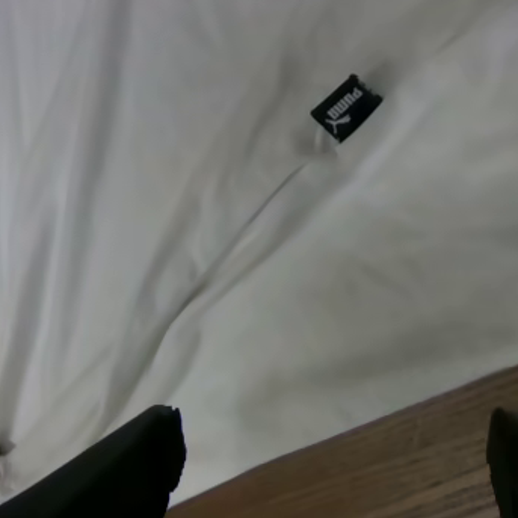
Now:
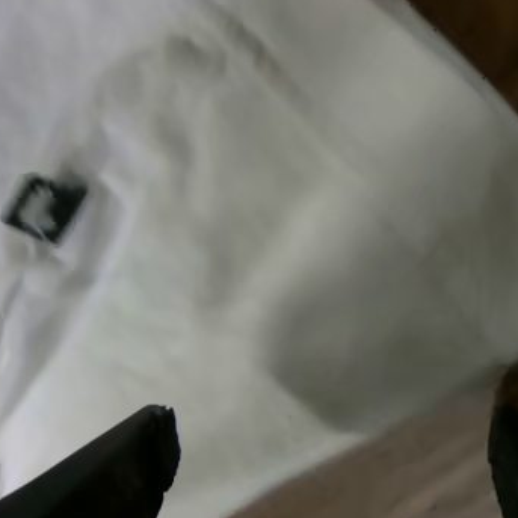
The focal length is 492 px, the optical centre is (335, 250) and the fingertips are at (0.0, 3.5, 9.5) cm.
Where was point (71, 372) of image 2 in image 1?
[297, 259]
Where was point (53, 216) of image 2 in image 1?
[350, 117]
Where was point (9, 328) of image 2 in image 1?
[269, 210]
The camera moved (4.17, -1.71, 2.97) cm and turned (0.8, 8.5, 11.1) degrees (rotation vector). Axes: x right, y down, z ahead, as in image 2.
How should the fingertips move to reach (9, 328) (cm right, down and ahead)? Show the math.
Same point in image 1: (269, 210)
Lens distortion: small
Without the rotation = (269, 210) rotated by (-0.8, -8.5, -11.1) degrees = (187, 237)
Disparity in x = 187 - 9 = 178 px
Pixels from centre = 187 - 335 = -148 px
Depth = (focal length × move right - pixels from centre × move ahead) / disparity = (492 × 4.17 - (-148) × 2.97) / 178 = (2051.64 - (-439.56)) / 178 = 2491.2 / 178 = 14.0 cm
Right of the camera = (x - centre x) × depth / focal length = (9 - 335) × 14.0 / 492 = -9.3 cm
Down from the camera = (y - centre y) × depth / focal length = (328 - 250) × 14.0 / 492 = 2.2 cm
From the fingertips = (right, down, depth) - fingertips = (-9.3, 2.2, 14.0) - (0.0, 3.5, 9.5) = (-9.3, -1.3, 4.5) cm
Would closing now pinch that exact spot? no
